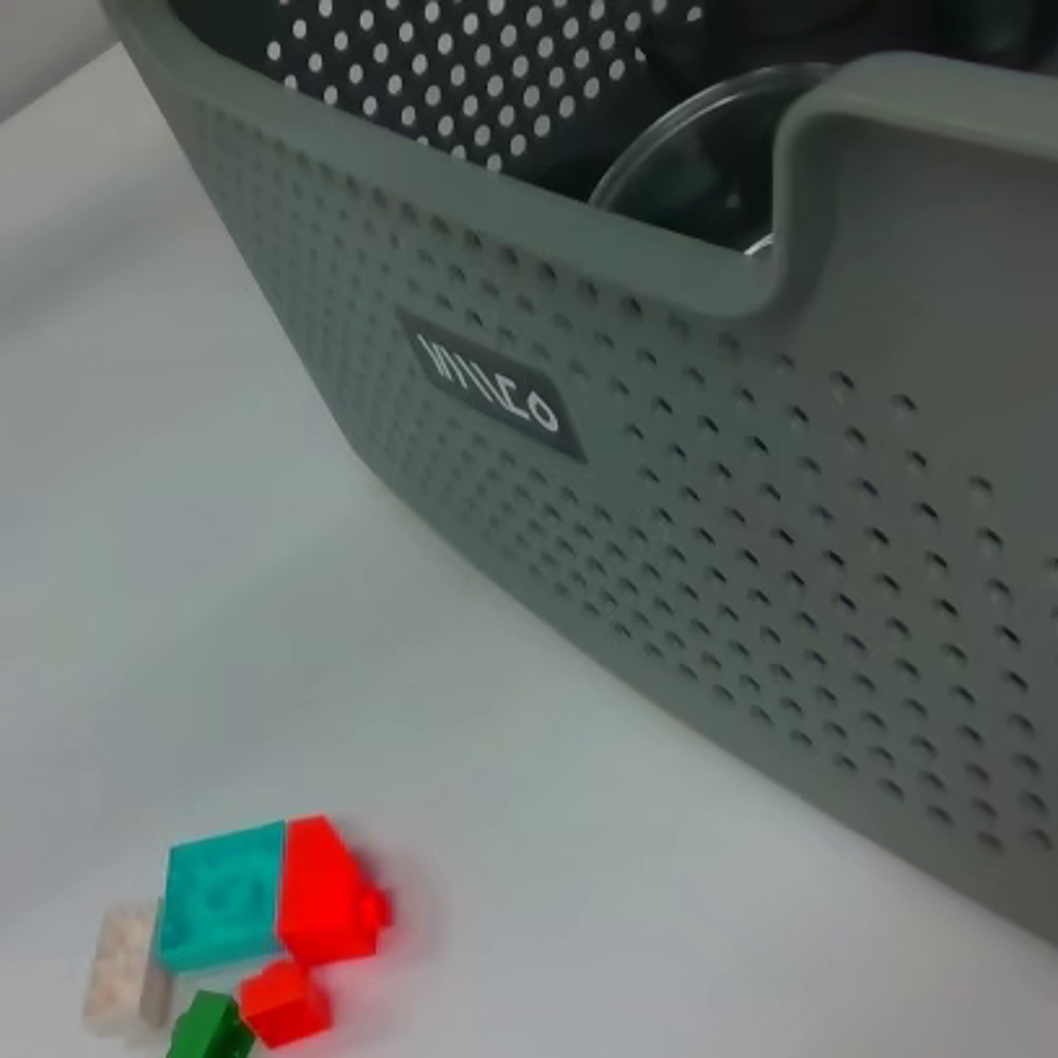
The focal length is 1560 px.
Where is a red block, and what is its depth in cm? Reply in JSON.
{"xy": [283, 1010], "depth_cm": 33.7}
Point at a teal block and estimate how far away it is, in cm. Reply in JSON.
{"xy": [221, 880], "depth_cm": 37.0}
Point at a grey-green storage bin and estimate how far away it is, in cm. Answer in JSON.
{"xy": [831, 486], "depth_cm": 22.9}
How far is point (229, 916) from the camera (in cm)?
36.2
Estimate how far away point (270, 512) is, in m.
0.471
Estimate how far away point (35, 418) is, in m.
0.562
